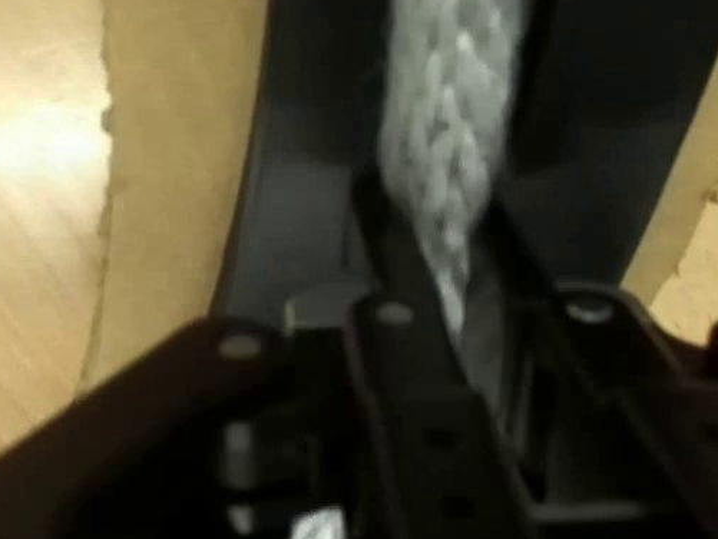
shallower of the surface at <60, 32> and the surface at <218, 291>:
surface at <218, 291>
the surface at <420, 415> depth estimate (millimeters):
101
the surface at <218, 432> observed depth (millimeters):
107
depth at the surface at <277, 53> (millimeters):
145
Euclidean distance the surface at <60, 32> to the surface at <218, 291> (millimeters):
73
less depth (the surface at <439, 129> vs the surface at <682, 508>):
surface at <682, 508>
